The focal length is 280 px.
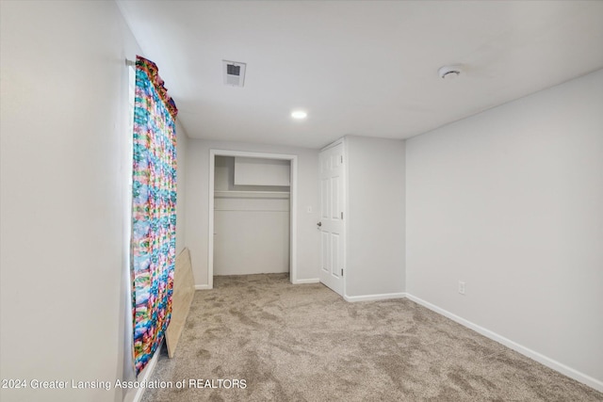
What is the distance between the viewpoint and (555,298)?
7.00 feet

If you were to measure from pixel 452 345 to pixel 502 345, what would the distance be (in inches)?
18.3

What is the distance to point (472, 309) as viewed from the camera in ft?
9.21

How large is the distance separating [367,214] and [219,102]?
7.62 feet

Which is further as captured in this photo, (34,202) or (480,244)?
(480,244)

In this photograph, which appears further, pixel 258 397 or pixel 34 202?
pixel 258 397

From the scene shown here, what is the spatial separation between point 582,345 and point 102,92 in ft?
10.9

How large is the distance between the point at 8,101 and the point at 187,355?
2.21 m

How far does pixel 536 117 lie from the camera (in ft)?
7.55

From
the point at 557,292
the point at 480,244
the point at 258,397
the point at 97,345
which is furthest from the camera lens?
the point at 480,244

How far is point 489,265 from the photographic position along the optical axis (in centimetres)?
265

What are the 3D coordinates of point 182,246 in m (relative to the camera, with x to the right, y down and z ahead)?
(-1.56, 0.59, 3.61)

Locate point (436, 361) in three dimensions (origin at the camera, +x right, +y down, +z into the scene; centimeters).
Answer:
(108, 128, 221)

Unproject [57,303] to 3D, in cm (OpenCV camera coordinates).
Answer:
(-80, 34, 91)

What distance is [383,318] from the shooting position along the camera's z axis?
10.0 ft

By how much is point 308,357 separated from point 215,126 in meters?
2.70

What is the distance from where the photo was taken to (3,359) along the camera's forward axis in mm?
667

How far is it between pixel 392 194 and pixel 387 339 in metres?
1.94

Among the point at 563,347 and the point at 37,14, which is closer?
the point at 37,14

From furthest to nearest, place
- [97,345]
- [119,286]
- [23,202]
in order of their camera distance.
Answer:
[119,286] → [97,345] → [23,202]

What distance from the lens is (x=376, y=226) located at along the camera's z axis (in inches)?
149

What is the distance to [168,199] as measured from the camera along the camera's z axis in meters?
2.10

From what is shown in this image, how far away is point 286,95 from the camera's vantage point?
239 cm
